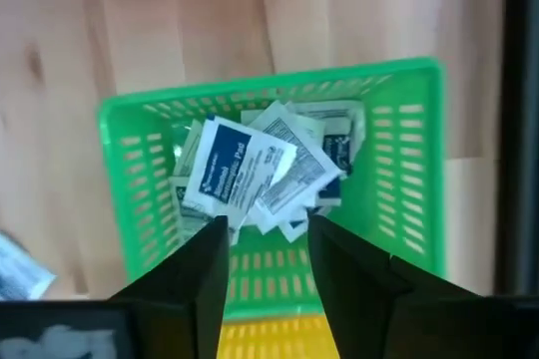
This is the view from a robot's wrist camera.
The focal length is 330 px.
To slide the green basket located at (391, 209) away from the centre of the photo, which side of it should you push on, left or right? left
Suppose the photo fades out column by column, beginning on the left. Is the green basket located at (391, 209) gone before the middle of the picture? no
